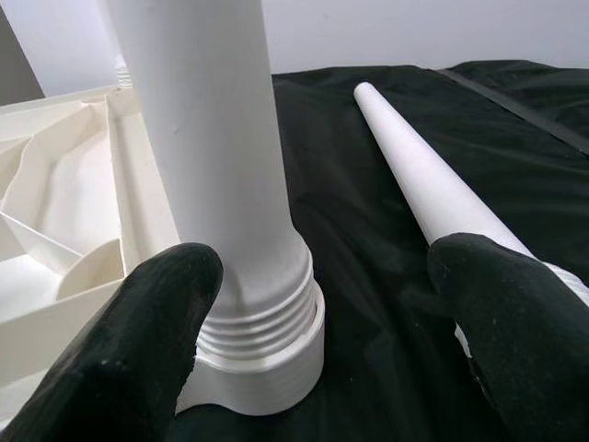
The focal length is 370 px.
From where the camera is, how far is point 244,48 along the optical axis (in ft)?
0.274

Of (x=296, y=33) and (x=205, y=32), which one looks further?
(x=296, y=33)

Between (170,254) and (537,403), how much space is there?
0.252ft

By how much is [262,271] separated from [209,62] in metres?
0.059

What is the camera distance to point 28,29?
46.1cm

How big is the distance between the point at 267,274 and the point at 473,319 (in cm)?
5.7

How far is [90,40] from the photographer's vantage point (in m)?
0.461

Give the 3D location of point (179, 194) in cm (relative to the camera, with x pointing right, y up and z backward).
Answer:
(-3.0, 0.6, -9.9)

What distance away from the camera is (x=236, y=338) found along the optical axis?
114mm

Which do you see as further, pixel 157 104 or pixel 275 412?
pixel 275 412

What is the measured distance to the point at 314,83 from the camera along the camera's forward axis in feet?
1.615

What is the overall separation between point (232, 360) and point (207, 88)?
83 millimetres

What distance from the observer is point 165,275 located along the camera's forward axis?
0.075m

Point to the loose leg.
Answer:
(433,183)

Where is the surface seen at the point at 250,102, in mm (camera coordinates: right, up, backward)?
(-10, 28, -89)

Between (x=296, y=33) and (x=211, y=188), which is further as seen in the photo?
(x=296, y=33)

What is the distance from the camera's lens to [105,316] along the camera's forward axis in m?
0.065

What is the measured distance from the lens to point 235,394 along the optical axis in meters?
0.126
